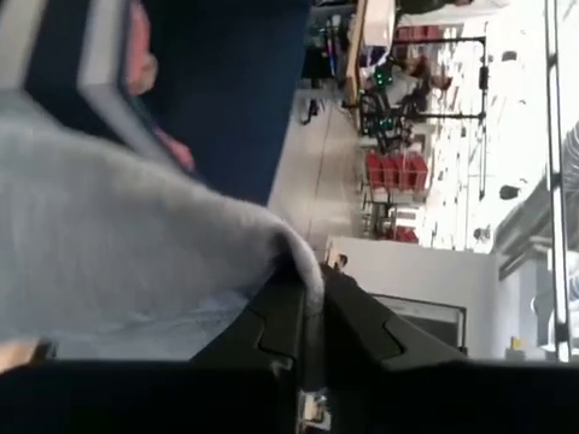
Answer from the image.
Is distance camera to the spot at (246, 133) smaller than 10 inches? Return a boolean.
False

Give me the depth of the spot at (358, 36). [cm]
314.9 centimeters or so.

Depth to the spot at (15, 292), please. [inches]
I'd say 4.3 inches.

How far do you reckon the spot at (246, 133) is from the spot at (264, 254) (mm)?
About 448 millimeters apart.

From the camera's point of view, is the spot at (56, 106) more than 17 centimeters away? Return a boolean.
True

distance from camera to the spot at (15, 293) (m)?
Roughly 0.109 meters.

